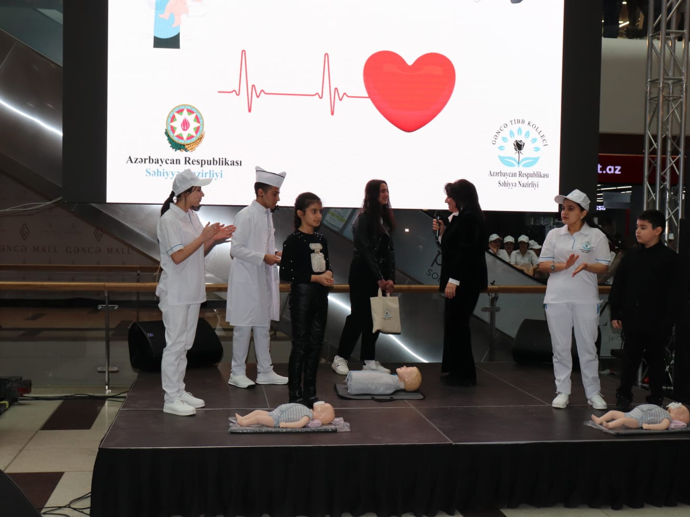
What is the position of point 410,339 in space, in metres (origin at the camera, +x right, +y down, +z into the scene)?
(0.63, 0.78, 6.61)

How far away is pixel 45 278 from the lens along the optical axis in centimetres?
1139

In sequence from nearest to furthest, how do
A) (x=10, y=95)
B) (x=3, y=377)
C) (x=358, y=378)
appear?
(x=358, y=378), (x=3, y=377), (x=10, y=95)

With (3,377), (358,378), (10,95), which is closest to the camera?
(358,378)

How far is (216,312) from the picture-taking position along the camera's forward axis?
627 cm

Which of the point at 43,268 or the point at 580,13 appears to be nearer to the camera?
the point at 580,13

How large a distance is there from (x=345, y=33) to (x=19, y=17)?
13.2ft

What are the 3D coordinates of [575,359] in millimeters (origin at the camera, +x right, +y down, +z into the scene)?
(2064, 902, 6181)

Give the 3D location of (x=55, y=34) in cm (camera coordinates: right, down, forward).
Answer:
(-332, -256, 785)

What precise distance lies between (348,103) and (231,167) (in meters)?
1.23

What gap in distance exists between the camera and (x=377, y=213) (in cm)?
527

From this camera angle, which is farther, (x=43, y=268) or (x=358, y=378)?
(x=43, y=268)

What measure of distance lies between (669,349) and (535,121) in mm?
2431

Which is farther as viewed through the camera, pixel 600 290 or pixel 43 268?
pixel 43 268

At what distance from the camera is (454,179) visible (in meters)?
6.48

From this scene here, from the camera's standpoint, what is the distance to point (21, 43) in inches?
301

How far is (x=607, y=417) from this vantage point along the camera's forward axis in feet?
12.7

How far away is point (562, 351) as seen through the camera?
14.9 ft

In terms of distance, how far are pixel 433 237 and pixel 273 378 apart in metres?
3.82

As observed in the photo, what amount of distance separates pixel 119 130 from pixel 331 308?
2.67 meters

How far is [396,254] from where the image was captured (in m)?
8.29

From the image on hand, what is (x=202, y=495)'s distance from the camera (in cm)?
332

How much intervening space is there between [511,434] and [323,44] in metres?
3.96
